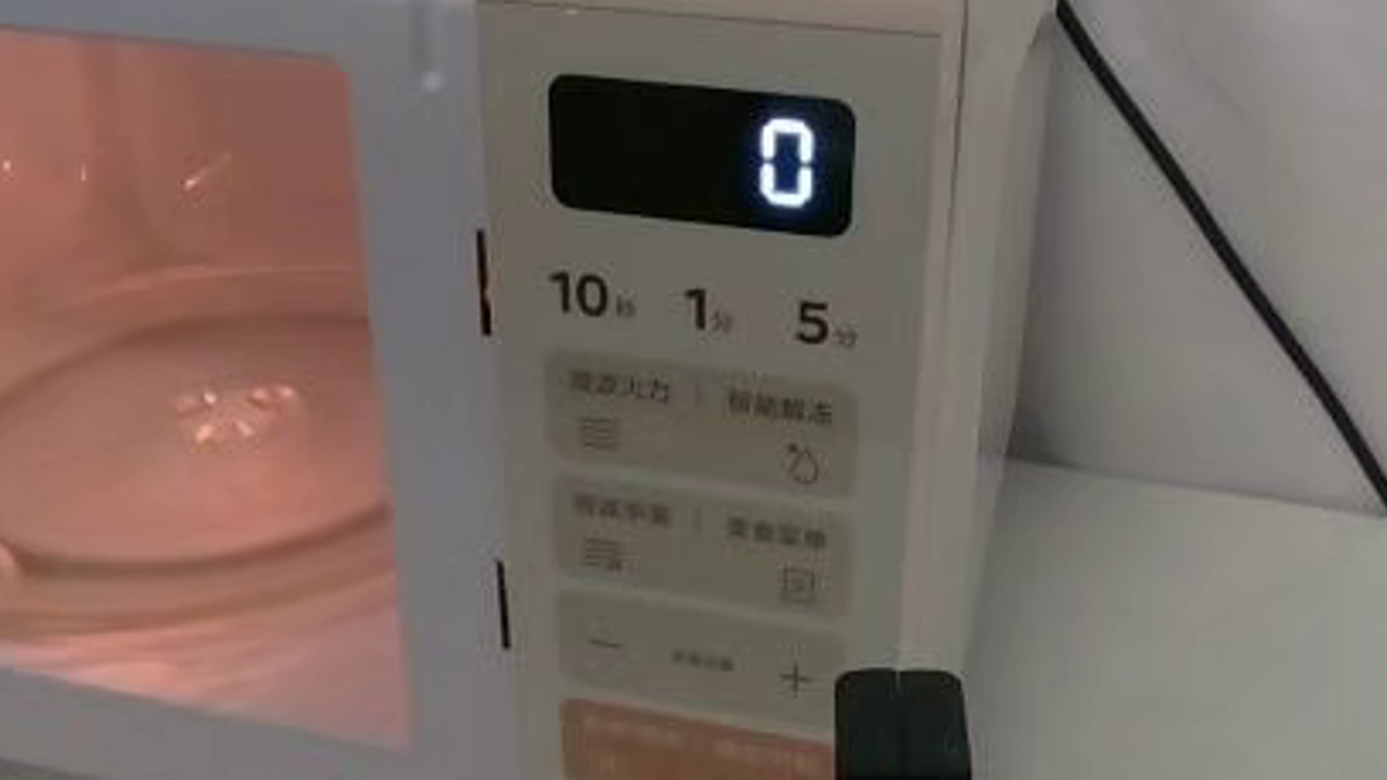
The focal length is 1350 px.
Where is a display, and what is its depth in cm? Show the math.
Location: (638, 148)
Edge pixels: (551, 139), (850, 169)
Size in the image = √((850 - 551)² + (169 - 139)²) = 301 px
Actual size ≈ 5.1 cm
Depth = focal length · actual size / size in the image = 1350 · 5.1 / 301 = 22.9 cm
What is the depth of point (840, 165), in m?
0.218
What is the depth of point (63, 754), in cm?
34.8
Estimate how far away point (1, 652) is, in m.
0.349
